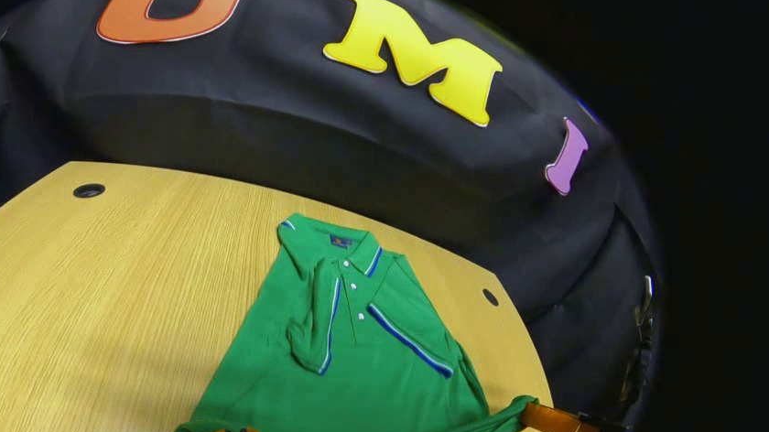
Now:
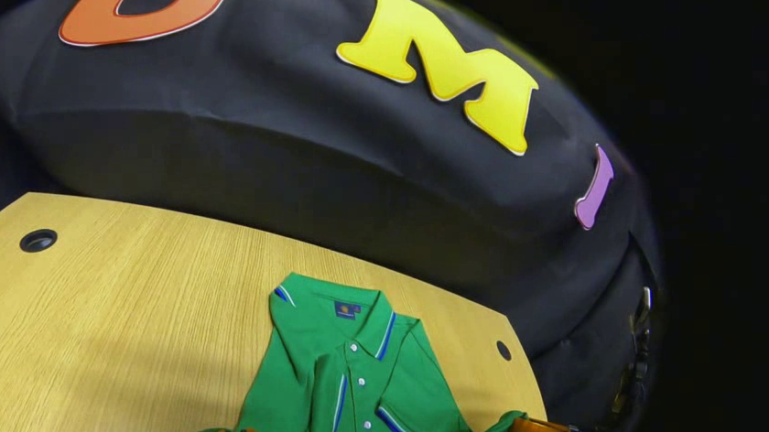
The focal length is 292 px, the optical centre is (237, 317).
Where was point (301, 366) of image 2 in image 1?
[303, 267]
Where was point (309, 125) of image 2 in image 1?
[305, 106]
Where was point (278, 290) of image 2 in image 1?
[284, 222]
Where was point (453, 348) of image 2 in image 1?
[437, 282]
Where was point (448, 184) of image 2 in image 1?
[420, 149]
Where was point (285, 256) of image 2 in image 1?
[289, 206]
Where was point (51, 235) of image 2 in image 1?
[98, 188]
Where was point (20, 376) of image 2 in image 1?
[80, 273]
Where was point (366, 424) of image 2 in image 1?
[360, 316]
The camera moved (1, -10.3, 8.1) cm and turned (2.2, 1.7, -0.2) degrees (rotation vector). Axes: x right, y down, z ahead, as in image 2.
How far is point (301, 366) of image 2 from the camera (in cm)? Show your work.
Match in image 1: (303, 267)
Lens distortion: too large to triangulate
Depth: about 26.1 cm
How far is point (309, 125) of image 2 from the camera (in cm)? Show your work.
Match in image 1: (305, 106)
Lens distortion: too large to triangulate
Depth: about 28.5 cm
